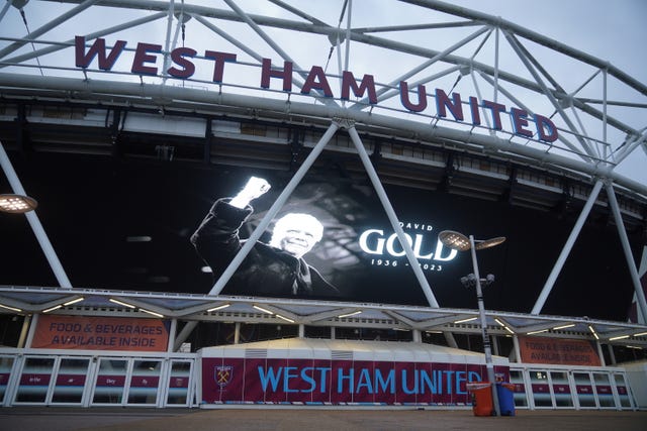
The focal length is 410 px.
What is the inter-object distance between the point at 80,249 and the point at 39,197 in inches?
132

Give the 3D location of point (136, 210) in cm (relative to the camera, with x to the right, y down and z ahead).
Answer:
(-982, -27, 2141)

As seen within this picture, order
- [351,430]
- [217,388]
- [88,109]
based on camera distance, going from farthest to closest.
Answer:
[88,109] → [217,388] → [351,430]

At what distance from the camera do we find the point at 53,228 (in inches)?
825

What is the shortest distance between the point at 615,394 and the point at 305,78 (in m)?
24.5

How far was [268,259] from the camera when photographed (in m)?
22.5

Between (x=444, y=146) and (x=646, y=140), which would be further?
(x=646, y=140)

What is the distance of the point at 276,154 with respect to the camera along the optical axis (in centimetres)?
2306

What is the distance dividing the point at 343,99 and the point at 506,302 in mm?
16720

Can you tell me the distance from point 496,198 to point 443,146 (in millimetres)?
5908

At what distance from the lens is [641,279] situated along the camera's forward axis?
3138 cm

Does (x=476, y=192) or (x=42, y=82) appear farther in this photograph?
(x=476, y=192)

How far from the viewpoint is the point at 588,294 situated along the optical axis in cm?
2836

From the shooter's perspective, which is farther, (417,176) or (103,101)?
(417,176)

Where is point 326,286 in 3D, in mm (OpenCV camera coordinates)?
(144, 4034, 23188)

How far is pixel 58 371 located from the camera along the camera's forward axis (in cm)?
1714

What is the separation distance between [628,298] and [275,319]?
86.8 feet

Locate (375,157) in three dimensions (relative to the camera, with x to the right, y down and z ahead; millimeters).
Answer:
(2974, -3292, 23234)

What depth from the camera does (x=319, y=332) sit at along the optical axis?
830 inches

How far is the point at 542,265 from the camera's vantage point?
26922 mm

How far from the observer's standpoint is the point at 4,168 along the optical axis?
1853cm

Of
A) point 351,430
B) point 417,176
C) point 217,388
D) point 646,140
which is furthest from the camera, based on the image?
point 646,140

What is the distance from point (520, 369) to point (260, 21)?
85.9 ft
